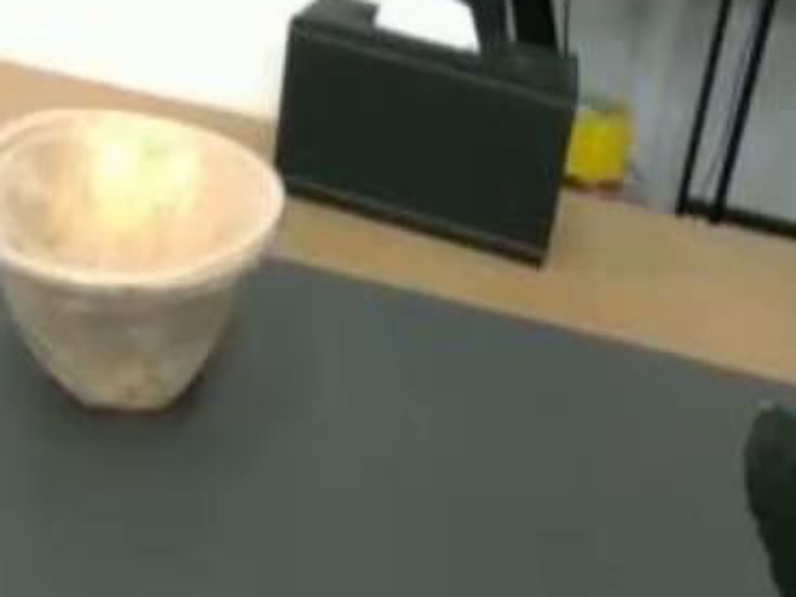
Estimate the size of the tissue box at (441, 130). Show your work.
Actual size ≈ 19.3 cm
Edges: (285, 89), (563, 163)
Apparent size = √((563 - 285)² + (163 - 89)²) = 288 px
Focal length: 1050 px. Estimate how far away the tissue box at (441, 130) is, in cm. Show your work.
Depth = focal length · actual size / apparent size = 1050 · 19.3 / 288 = 70.4 cm
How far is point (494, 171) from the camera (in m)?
0.712
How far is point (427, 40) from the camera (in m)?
0.743
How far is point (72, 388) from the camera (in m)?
0.474
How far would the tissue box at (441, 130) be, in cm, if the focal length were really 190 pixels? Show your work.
Depth = focal length · actual size / apparent size = 190 · 19.3 / 288 = 12.7 cm
